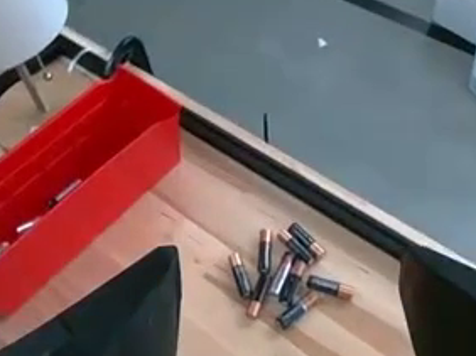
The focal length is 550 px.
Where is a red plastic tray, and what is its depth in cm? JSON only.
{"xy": [108, 139], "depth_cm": 67.3}
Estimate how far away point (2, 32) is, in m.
0.53
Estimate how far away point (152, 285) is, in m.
0.08
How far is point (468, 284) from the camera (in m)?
0.09
